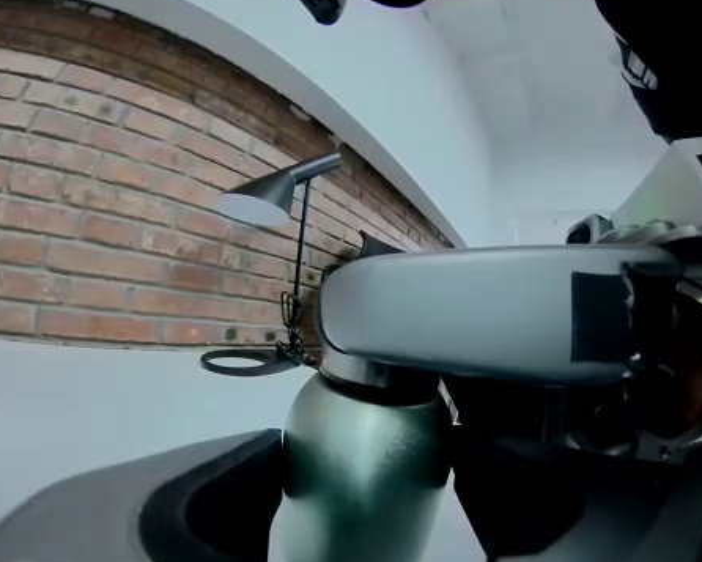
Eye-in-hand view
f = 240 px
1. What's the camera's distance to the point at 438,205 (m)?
Its depth is about 1.080 m.
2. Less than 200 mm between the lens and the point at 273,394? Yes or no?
no
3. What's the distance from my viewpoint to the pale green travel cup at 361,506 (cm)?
That's 6.6 cm.
